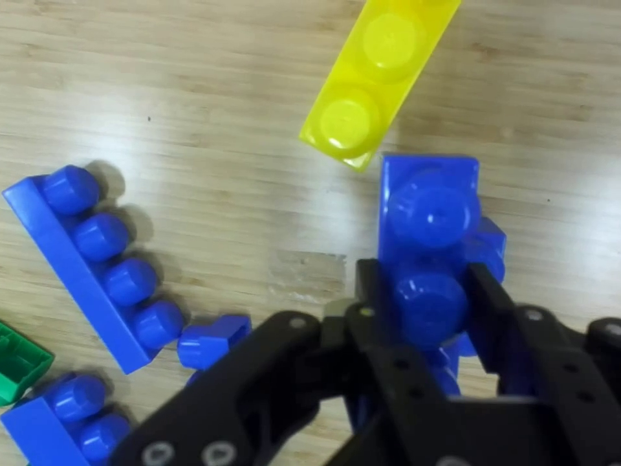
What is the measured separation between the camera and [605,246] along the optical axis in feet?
0.853

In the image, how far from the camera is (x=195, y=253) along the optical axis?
306mm

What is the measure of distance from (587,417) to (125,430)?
1.067 feet

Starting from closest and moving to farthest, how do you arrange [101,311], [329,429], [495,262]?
[495,262] → [101,311] → [329,429]

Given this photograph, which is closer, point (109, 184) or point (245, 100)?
point (245, 100)

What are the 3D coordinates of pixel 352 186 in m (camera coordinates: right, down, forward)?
(0.025, -0.027, 0.278)

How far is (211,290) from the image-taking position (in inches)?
12.24

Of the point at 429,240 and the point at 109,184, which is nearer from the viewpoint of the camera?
the point at 429,240

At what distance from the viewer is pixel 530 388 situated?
4.01 inches

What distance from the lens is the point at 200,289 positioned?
0.312 m

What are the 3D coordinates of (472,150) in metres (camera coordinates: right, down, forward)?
(0.091, -0.046, 0.260)

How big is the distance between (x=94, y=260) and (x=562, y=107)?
27.9cm

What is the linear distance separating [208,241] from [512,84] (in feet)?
0.653

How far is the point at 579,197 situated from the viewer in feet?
0.840

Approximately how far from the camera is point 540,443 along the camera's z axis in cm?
8.2

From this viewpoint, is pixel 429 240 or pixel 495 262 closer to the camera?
pixel 429 240

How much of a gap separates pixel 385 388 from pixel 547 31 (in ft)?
0.750

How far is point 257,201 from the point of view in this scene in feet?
0.953

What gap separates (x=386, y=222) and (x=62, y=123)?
23.3 cm

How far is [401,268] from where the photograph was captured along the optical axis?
0.507ft

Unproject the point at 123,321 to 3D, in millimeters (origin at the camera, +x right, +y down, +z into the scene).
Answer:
(-111, 53, 290)

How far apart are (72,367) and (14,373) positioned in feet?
0.113

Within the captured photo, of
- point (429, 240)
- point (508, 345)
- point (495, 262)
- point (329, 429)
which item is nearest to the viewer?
point (508, 345)
